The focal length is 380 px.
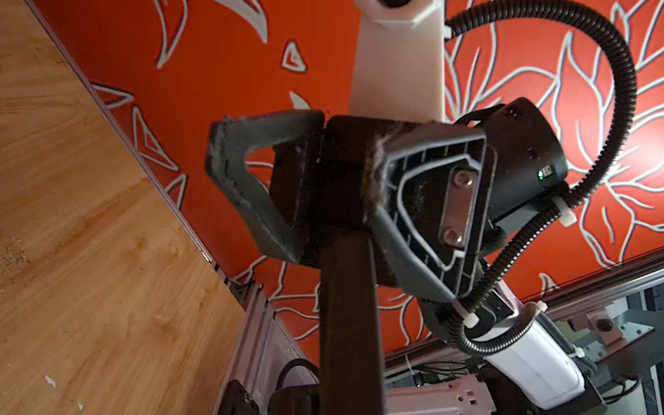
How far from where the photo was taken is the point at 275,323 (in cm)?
72.9

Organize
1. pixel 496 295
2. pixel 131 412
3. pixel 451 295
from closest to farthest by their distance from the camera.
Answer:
1. pixel 451 295
2. pixel 496 295
3. pixel 131 412

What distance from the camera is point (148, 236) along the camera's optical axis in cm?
50.2

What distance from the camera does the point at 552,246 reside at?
27.11 inches

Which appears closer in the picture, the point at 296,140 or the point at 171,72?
the point at 296,140

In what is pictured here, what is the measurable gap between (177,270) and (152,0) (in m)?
0.354

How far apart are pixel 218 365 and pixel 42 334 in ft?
0.785

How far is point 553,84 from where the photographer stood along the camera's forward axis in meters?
0.580

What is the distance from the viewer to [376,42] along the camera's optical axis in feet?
0.592

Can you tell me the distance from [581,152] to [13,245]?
2.455 ft

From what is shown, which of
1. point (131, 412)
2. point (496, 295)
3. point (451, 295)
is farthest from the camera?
point (131, 412)

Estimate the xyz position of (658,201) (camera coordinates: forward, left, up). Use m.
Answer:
(0.649, -0.564, 0.007)

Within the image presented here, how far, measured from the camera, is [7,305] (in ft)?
1.023

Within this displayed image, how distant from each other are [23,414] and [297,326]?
52.0 centimetres

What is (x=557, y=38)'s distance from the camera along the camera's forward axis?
55.7 cm

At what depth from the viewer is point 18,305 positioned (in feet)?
1.045

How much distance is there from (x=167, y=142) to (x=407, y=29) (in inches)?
21.57

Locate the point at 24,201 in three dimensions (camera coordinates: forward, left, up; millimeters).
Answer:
(365, 291, 4)

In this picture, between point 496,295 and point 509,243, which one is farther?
point 496,295

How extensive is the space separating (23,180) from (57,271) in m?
0.089

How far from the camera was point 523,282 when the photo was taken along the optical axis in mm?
721

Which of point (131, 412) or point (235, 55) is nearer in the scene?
point (131, 412)

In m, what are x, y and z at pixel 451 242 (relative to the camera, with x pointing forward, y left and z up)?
(0.145, -0.046, -0.013)
